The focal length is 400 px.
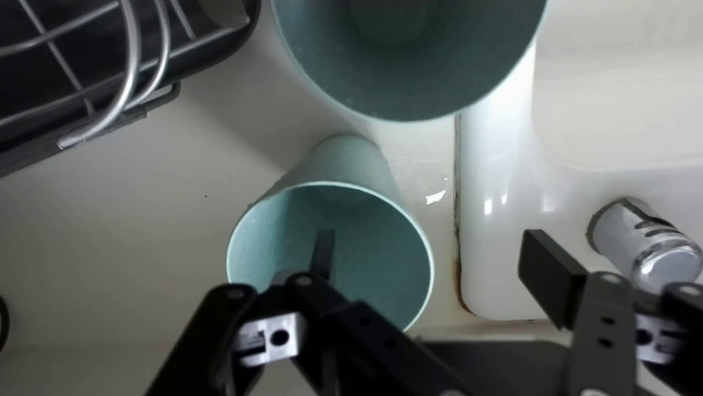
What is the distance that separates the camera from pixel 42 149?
0.159m

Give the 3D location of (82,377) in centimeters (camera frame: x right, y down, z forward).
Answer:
(-23.0, 14.9, 34.1)

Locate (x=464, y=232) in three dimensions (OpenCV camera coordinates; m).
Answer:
(0.079, 0.023, 0.289)

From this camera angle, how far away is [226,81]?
25.9cm

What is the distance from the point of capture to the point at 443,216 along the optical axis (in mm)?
292

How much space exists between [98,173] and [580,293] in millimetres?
306

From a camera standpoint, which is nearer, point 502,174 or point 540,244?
point 540,244

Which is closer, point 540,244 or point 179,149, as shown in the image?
point 540,244

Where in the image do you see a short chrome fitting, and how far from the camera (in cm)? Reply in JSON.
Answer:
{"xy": [654, 253], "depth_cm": 23.4}

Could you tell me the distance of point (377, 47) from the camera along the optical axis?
0.774ft

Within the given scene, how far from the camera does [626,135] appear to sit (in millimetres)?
437

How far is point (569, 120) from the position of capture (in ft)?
1.416

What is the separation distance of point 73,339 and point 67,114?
23.3 cm

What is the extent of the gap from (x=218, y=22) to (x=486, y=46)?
12.7 centimetres

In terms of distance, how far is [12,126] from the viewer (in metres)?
0.224

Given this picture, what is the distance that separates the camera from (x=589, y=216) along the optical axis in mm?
282

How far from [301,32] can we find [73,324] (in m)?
0.347

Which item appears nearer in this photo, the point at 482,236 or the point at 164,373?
the point at 164,373
